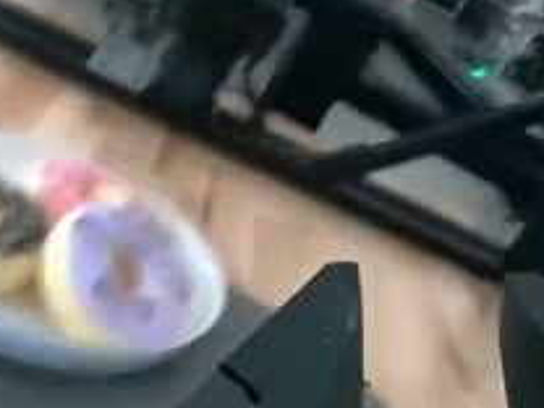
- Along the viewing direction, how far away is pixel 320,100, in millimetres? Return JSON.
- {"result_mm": 1162}
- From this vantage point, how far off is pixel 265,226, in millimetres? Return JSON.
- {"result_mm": 694}
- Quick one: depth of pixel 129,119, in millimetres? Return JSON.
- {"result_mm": 748}
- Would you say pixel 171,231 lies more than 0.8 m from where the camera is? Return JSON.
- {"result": false}
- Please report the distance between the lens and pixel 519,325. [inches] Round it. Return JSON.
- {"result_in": 4}
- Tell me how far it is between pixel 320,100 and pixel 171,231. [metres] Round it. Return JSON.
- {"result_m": 0.68}
